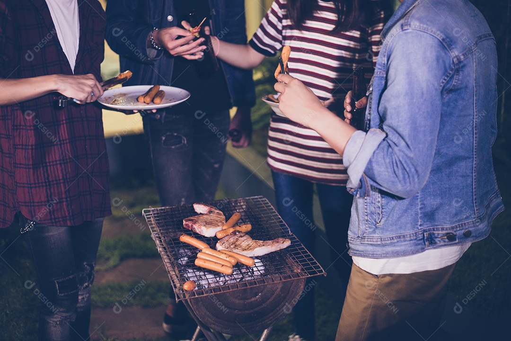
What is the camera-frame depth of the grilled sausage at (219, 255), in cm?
199.9
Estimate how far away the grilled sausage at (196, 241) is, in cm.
212.3
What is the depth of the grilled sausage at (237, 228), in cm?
226.9
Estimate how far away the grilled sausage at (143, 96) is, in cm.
282.0
